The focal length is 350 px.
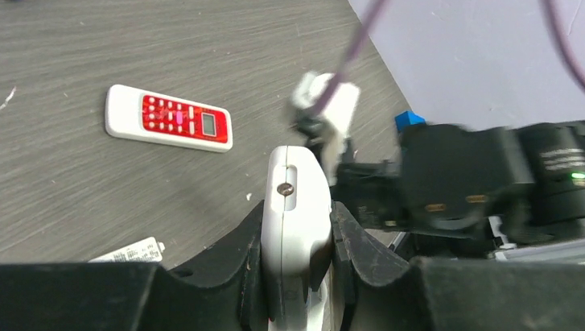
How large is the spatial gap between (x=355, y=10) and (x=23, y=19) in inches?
25.37

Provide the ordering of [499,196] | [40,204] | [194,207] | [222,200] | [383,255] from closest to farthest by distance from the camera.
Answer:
[383,255] < [499,196] < [40,204] < [194,207] < [222,200]

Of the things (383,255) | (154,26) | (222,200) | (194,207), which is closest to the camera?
(383,255)

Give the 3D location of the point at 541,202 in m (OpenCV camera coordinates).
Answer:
(0.165, 0.025, 0.223)

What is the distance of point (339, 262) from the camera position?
0.086 m

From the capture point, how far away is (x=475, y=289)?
0.106ft

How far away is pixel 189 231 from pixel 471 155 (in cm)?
27.5

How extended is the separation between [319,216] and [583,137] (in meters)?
0.235

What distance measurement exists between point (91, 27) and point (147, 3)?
85 millimetres

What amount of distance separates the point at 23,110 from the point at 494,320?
375mm

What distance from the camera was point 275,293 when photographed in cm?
10.1

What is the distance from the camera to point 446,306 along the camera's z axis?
3.2 centimetres

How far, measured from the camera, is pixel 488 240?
18.57 inches

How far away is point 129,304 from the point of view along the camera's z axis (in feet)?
0.113

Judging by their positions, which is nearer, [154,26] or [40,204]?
[40,204]

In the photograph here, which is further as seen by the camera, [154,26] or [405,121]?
[405,121]

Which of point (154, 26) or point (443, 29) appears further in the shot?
point (443, 29)

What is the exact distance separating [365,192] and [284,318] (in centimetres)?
18.0

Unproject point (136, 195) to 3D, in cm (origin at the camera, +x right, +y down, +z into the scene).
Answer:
(-14.9, 2.9, 33.8)

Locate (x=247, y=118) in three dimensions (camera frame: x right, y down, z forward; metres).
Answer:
(-0.059, -0.062, 0.462)

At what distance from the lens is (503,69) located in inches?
26.54

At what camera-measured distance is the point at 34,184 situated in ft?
0.952

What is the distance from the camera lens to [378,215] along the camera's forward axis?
0.271 metres
